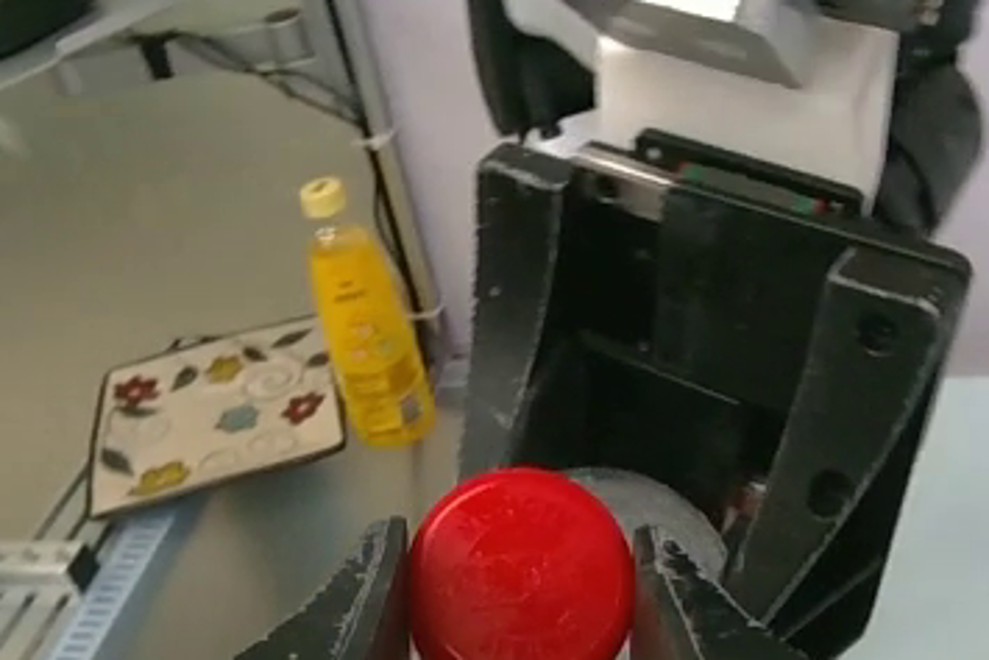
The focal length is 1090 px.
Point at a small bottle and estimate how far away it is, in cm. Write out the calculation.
Pixel: (371, 343)
Edge pixels: (322, 324), (402, 300)
Size in the image = sqrt((402 - 322)^2 + (324 - 300)^2) = 84 px
Physical size ≈ 6.2 cm
Distance = focal length * physical size / size in the image = 1090 * 6.2 / 84 = 80.5 cm
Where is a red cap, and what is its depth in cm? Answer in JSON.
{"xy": [519, 572], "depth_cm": 14.1}
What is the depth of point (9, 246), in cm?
109.8
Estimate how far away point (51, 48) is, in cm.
63.1
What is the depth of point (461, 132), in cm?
83.1
